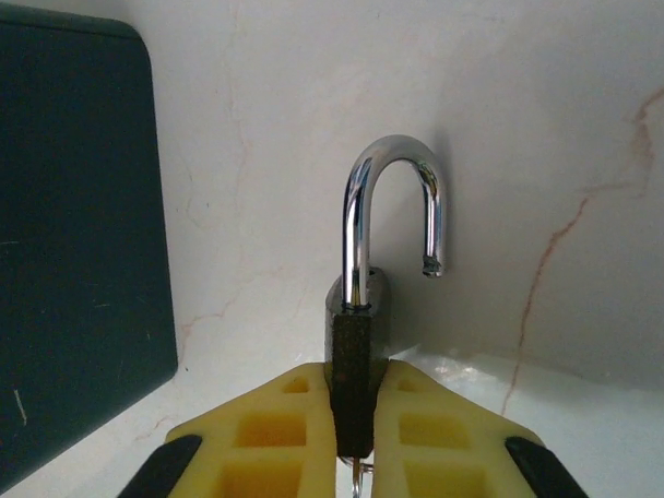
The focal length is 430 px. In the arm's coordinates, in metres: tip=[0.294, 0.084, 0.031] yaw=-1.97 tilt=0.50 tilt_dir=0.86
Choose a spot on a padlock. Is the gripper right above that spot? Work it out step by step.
Padlock: pixel (355, 328)
Going straight down, the gripper lands at: (387, 347)
Error right in the picture ≈ 0.005 m (as if seen from straight overhead; perspective puts the point's pixel left of the landing spot)
Error up in the picture ≈ 0.022 m
Picture right, in the arm's axes = (cos(yaw), sin(yaw)) = (cos(-1.97), sin(-1.97)) = (-0.389, -0.921)
Picture up, in the arm's axes = (-sin(yaw), cos(yaw)) = (0.921, -0.389)
Move = error right × picture right + error up × picture up = 0.005 × (-0.389, -0.921) + 0.022 × (0.921, -0.389) = (0.018, -0.013) m
Target = tip + move = (0.294, 0.084) + (0.018, -0.013) = (0.312, 0.071) m
Length of the move = √(0.018² + (-0.013)²) = 0.022 m
Lined up (within 0.02 m)? 0.022 ≥ 0.02, so no
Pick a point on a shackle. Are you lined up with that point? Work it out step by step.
Shackle: pixel (395, 155)
Going straight down, the gripper lands at: (387, 347)
Error right in the picture ≈ 0.007 m
Error up in the picture ≈ 0.051 m
Picture right, in the arm's axes = (cos(yaw), sin(yaw)) = (cos(-1.97), sin(-1.97)) = (-0.389, -0.921)
Picture up, in the arm's axes = (-sin(yaw), cos(yaw)) = (0.921, -0.389)
Move = error right × picture right + error up × picture up = 0.007 × (-0.389, -0.921) + 0.051 × (0.921, -0.389) = (0.044, -0.026) m
Target = tip + move = (0.294, 0.084) + (0.044, -0.026) = (0.338, 0.058) m
Length of the move = √(0.044² + (-0.026)²) = 0.051 m
Lined up (within 0.02 m)? 0.051 ≥ 0.02, so no
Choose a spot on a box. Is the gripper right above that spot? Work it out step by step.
Box: pixel (76, 248)
Going straight down, the gripper lands at: (387, 347)
Error right in the picture ≈ -0.075 m
Error up in the picture ≈ 0.024 m
Picture right, in the arm's axes = (cos(yaw), sin(yaw)) = (cos(-1.97), sin(-1.97)) = (-0.389, -0.921)
Picture up, in the arm's axes = (-sin(yaw), cos(yaw)) = (0.921, -0.389)
Move = error right × picture right + error up × picture up = -0.075 × (-0.389, -0.921) + 0.024 × (0.921, -0.389) = (0.051, 0.060) m
Target = tip + move = (0.294, 0.084) + (0.051, 0.060) = (0.345, 0.144) m
Length of the move = √(0.051² + 0.060²) = 0.079 m
Lined up (within 0.02 m)? 0.079 ≥ 0.02, so no
